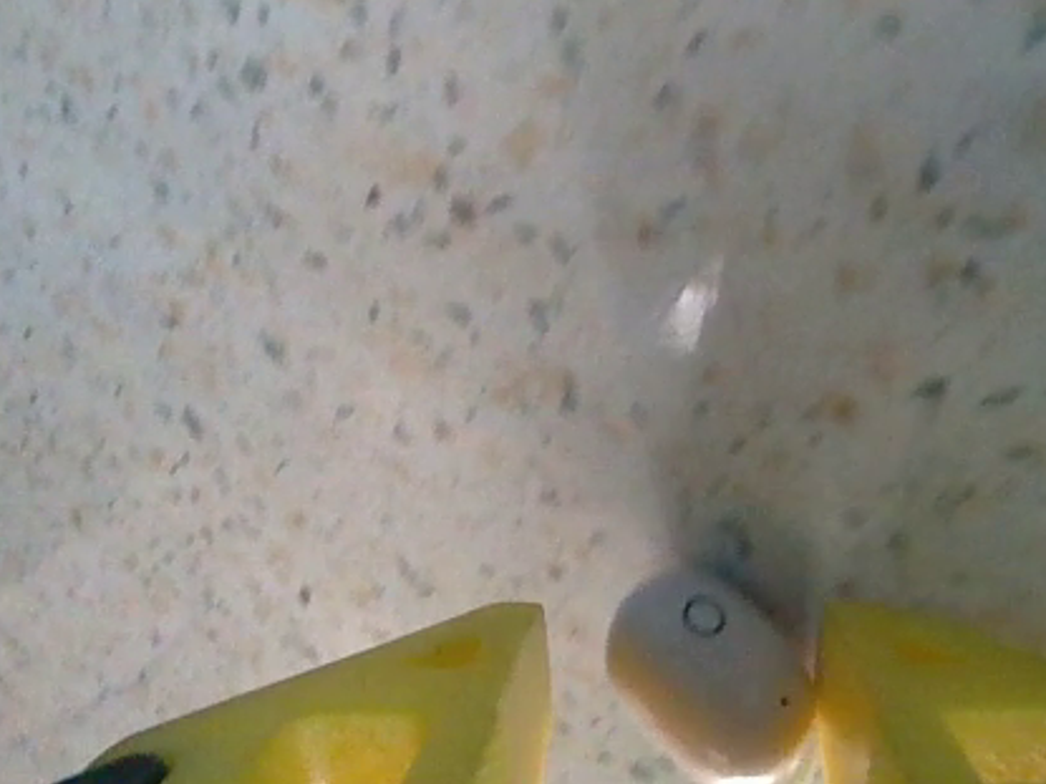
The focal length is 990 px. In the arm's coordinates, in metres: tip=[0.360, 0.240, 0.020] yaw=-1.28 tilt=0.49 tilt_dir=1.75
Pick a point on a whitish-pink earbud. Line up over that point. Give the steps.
Whitish-pink earbud: at (709, 666)
Where the gripper would land: (681, 651)
Gap right in the picture: about 0.003 m
Gap up in the picture: about 0.000 m
Picture right, in the arm's axes = (cos(yaw), sin(yaw)) = (cos(-1.28), sin(-1.28)) = (0.287, -0.958)
Picture up, in the arm's axes = (-sin(yaw), cos(yaw)) = (0.958, 0.287)
Move = gap right * picture right + gap up * picture up = 0.003 * (0.287, -0.958) + 0.000 * (0.958, 0.287) = (0.001, -0.003) m
Target = tip + move = (0.360, 0.240) + (0.001, -0.003) = (0.361, 0.237) m
Length of the move = sqrt(0.001^2 + (-0.003)^2) = 0.003 m
Lined up before moving (within 0.02 m)? 0.003 < 0.02, so yes
